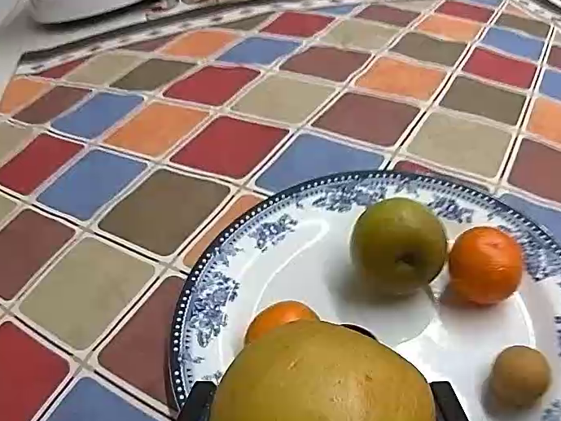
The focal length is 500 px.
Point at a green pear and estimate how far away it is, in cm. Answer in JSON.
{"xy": [400, 245], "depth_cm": 23.0}
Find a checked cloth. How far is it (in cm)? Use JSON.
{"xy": [247, 120], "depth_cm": 37.5}
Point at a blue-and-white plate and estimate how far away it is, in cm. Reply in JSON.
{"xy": [212, 297], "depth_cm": 24.8}
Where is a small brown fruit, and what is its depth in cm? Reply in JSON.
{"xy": [519, 377], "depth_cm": 20.0}
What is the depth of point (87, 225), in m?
0.303
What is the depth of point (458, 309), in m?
0.248
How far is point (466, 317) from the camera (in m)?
0.244
